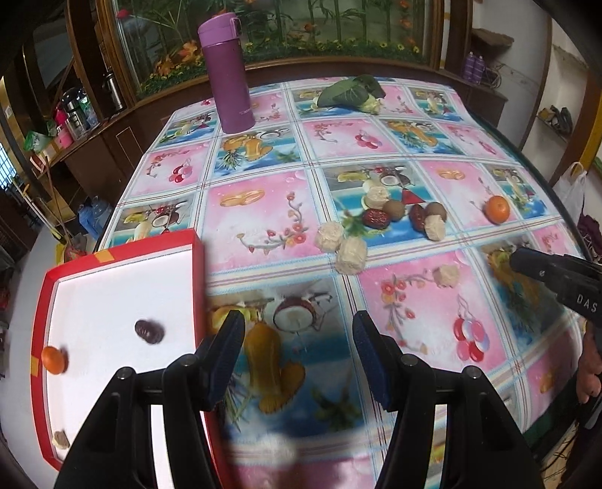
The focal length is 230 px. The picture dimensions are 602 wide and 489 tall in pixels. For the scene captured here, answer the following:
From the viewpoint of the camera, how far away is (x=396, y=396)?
0.204 ft

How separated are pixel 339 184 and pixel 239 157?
6.10 inches

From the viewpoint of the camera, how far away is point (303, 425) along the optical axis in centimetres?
13.0

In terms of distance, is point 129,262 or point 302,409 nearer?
point 302,409

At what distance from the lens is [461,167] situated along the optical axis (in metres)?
0.274

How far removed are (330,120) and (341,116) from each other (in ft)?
0.099

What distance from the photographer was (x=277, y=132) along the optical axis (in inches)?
13.54

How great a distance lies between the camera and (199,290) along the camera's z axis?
0.581 ft

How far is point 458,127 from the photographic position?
1.184ft

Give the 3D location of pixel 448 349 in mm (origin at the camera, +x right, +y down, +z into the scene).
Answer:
(121, 77, 148)

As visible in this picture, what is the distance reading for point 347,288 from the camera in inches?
7.40

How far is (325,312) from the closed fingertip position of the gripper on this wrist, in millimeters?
54

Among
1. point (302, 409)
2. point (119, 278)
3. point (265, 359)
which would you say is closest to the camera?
point (302, 409)

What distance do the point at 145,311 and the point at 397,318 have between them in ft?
0.726

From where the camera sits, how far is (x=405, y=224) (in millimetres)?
221

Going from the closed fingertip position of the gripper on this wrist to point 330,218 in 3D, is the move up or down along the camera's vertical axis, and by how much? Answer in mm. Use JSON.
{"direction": "up", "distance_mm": 71}

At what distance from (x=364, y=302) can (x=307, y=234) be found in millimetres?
84

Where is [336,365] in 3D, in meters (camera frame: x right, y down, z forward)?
(0.028, 0.081, 0.154)

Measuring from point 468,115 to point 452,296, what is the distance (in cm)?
55.7

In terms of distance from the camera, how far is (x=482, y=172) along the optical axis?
0.886 ft

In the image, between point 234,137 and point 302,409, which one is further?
point 234,137

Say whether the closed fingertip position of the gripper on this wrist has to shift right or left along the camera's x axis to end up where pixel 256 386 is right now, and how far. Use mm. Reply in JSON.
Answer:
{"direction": "left", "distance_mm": 30}

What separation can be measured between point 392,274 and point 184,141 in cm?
41.3

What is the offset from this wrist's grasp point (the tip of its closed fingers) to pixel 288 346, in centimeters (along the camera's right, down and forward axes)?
(-0.7, 3.5, 3.5)

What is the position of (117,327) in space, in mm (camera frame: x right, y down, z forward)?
(-176, 70, 166)

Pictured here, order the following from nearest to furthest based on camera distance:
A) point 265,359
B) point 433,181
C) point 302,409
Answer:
point 302,409 < point 265,359 < point 433,181
